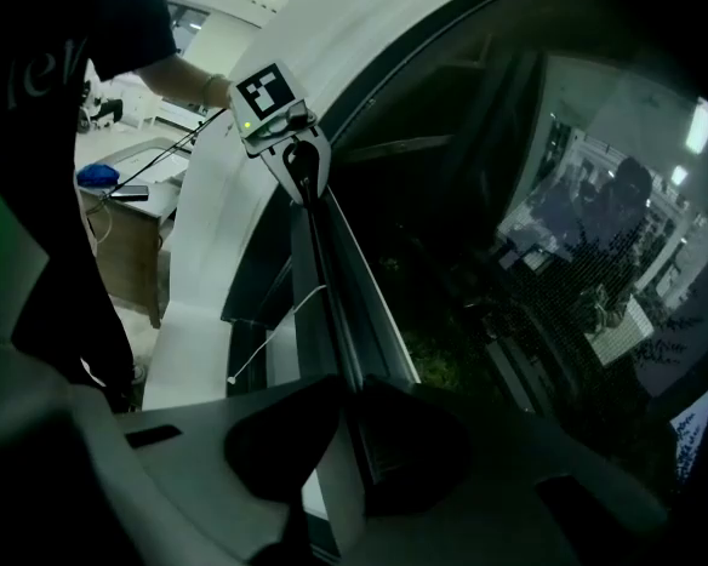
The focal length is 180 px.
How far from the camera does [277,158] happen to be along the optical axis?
211mm

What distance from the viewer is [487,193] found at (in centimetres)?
50.5

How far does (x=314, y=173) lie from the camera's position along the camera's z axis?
0.806 feet

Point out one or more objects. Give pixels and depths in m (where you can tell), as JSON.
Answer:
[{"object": "bar", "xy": [329, 285], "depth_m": 0.151}, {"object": "thin white pull cord", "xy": [232, 379]}]

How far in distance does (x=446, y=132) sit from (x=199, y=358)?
3.624 ft

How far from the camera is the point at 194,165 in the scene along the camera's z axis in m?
0.31

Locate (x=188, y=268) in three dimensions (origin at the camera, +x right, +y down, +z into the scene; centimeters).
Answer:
(-57.2, -5.3, 50.2)

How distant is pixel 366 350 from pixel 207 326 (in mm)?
837

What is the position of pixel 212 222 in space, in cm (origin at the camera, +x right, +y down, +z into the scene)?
(-40.3, -17.6, 43.1)

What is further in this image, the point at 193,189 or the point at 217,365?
the point at 217,365

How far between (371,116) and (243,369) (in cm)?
88.4

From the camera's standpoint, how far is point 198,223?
16.39 inches

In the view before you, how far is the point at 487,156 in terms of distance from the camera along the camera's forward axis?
403mm

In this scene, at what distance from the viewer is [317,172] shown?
9.47 inches

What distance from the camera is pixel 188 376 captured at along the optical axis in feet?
1.66

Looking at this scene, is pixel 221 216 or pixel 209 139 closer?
pixel 209 139

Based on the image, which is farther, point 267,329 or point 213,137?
point 267,329

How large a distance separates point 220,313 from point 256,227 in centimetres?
48.6
